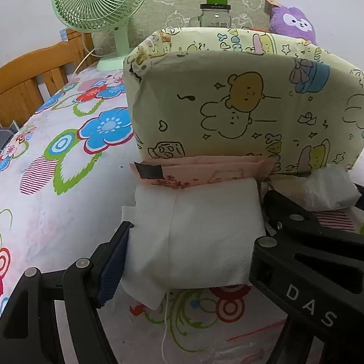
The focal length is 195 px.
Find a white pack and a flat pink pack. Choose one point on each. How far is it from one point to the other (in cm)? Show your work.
White pack: pixel (196, 238), depth ≈ 8.8 cm
Flat pink pack: pixel (199, 171), depth ≈ 11.8 cm
Offset in the image plane ≈ 3.2 cm
Depth offset = 11.8 - 8.8 = 3.0 cm
Straight-line distance = sqrt(offset in the image plane^2 + depth offset^2) = sqrt(3.2^2 + 3.0^2) = 4.4 cm
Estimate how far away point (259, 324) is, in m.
0.083
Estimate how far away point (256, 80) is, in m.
0.085
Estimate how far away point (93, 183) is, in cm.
15.7
